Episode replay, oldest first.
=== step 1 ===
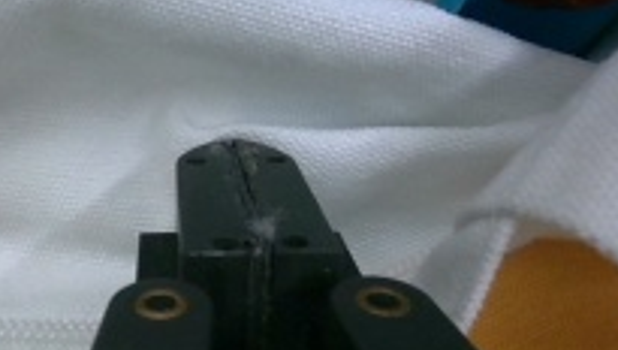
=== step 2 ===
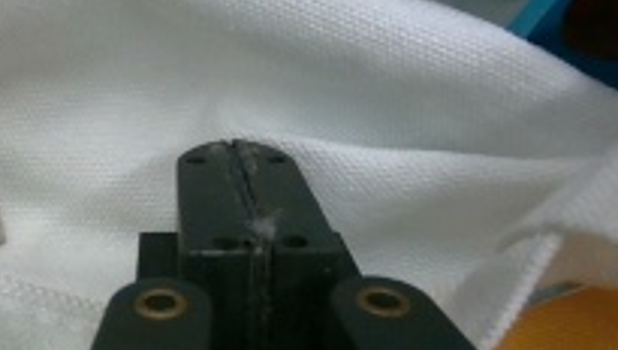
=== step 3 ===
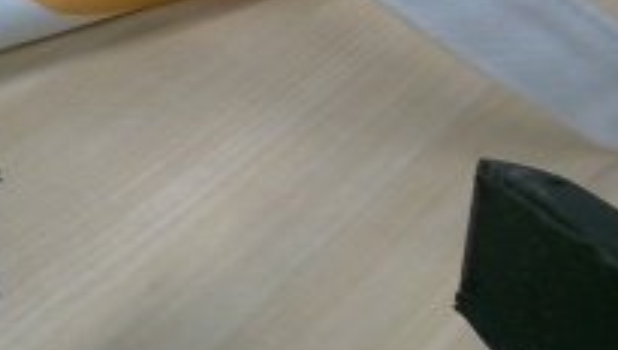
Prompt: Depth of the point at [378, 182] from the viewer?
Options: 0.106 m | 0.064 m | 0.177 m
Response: 0.177 m

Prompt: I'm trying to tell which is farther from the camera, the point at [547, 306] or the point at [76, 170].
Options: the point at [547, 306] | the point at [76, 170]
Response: the point at [76, 170]

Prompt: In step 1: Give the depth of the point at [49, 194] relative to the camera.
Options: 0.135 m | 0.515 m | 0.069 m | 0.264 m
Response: 0.135 m

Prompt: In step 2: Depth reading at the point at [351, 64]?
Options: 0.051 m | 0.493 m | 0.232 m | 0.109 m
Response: 0.109 m

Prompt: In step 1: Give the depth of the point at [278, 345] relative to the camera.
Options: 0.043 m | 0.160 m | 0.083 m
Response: 0.083 m

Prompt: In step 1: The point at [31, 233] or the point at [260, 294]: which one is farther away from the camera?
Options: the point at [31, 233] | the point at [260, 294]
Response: the point at [31, 233]

